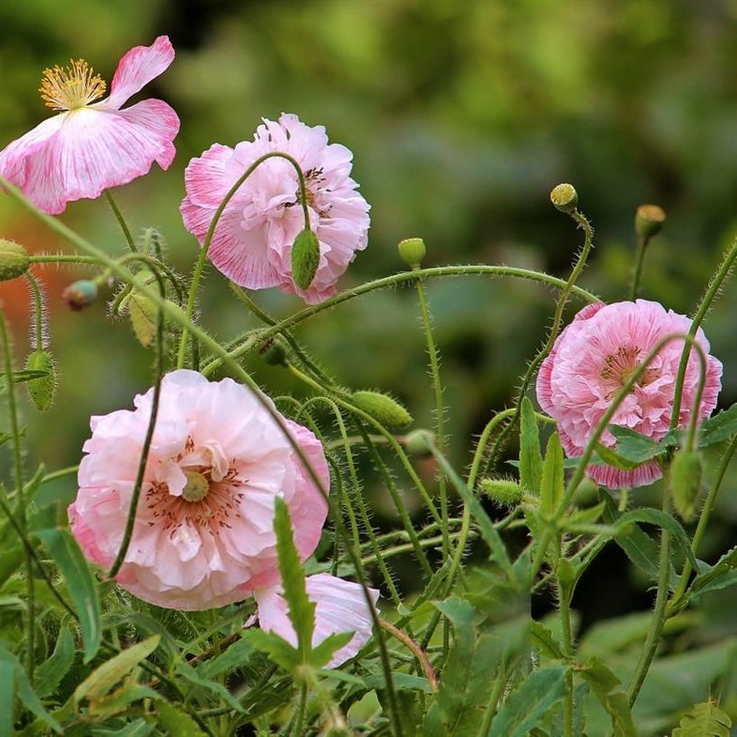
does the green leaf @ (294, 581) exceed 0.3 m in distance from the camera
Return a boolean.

True

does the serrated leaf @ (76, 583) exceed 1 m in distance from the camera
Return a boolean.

False

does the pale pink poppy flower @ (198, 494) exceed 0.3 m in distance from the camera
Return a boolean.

True

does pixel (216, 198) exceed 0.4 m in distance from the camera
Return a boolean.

True

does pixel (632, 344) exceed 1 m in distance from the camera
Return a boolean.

False

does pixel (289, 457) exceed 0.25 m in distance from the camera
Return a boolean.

True

